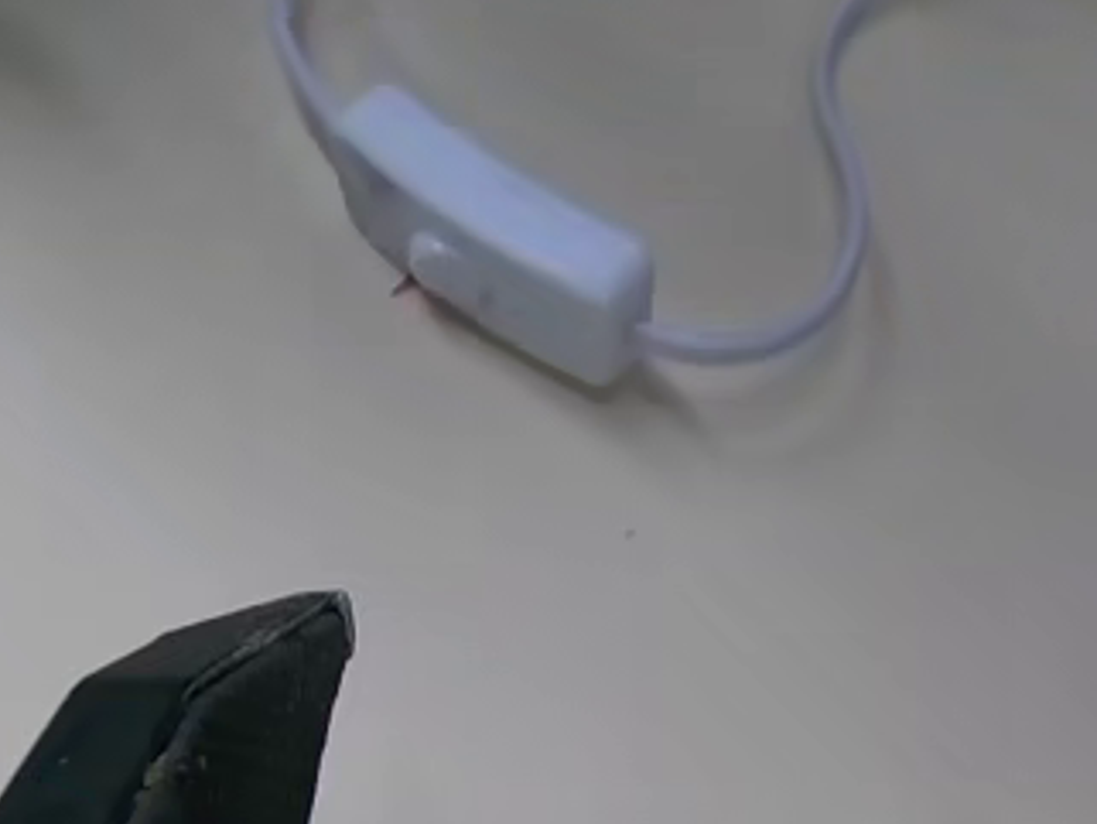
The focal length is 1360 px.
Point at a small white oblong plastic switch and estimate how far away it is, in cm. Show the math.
Location: (510, 254)
Endpoints: (341, 145), (633, 329)
Size in pixels = √((633 - 341)² + (329 - 145)²) = 345 px
True size ≈ 5.7 cm
Depth = focal length · true size / size in pixels = 1360 · 5.7 / 345 = 22.5 cm
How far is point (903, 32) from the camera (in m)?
0.285
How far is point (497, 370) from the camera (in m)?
0.222
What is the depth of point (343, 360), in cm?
21.7
